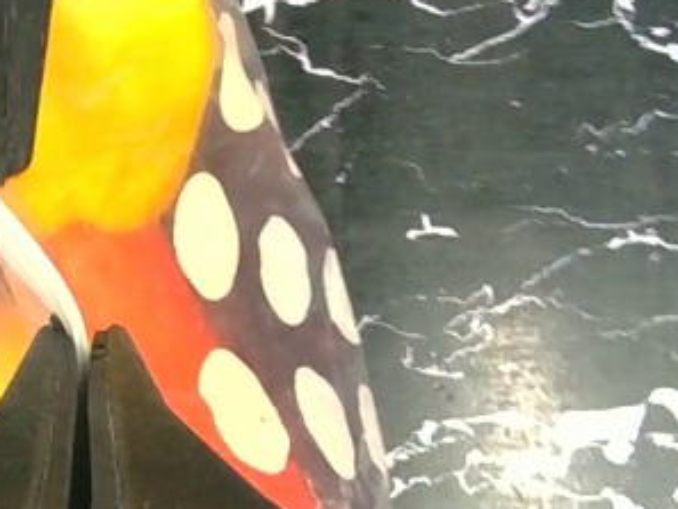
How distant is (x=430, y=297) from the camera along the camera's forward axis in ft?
1.182

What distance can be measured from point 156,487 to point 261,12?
0.314 metres

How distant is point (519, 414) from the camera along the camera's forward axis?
0.354 m

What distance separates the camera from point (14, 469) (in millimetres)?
86

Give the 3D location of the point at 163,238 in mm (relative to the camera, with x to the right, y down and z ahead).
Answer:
(-36, -3, 201)

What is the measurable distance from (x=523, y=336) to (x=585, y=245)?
37 mm

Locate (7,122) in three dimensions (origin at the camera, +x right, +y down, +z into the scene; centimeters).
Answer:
(-4.5, -1.8, 12.9)

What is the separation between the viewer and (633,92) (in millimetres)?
372

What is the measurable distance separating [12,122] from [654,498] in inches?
10.98

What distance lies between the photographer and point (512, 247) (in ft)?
1.192

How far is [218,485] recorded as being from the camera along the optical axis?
0.087 metres

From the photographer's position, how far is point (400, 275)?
36.2 cm

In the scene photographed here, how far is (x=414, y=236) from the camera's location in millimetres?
364

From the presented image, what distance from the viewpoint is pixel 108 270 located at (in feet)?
0.603

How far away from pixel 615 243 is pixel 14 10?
0.919 ft

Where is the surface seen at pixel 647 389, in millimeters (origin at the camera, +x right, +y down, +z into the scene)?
(96, 43, 356)
